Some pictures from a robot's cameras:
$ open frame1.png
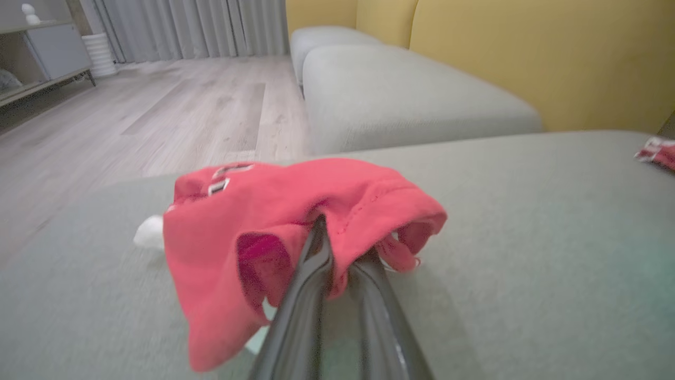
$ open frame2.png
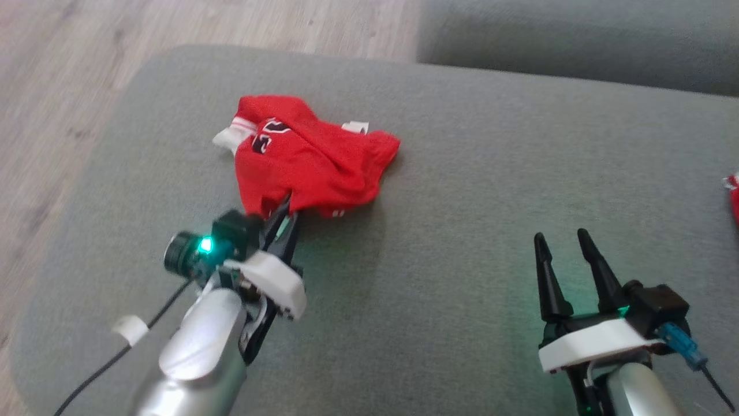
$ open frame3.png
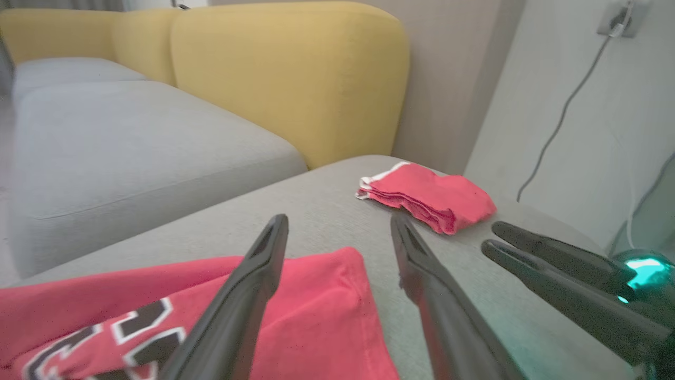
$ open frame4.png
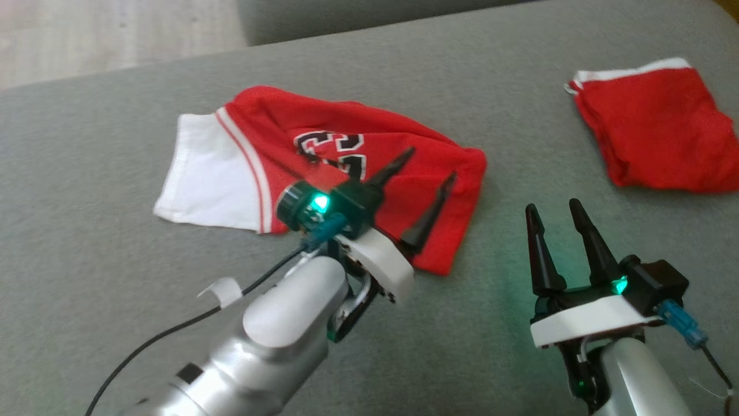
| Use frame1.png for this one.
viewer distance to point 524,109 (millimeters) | 665 |
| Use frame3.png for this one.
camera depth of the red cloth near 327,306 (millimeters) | 195 |
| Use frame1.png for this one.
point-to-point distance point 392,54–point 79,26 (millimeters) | 2895 |
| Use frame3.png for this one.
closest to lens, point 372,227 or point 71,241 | point 372,227 |
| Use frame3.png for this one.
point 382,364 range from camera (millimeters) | 177 |
